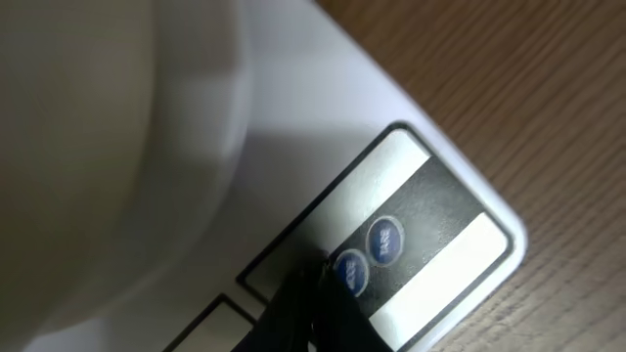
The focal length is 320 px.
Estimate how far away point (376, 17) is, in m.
0.110
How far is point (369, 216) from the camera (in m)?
0.094
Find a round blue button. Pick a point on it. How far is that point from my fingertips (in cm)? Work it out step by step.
Where the fingertips would meet: at (312, 288), depth ~ 9.5 cm
Round blue button: at (350, 265), depth ~ 9.6 cm
Ahead = object depth - fingertip depth = 9.6 - 9.5 = 0.1 cm
Right of the fingertips ~ 1.2 cm
Down from the fingertips ~ -0.7 cm
Total distance = sqrt(ahead**2 + right**2 + down**2) = sqrt(0.1**2 + 1.2**2 + (-0.7)**2) = 1.4 cm
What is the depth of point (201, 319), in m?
0.096
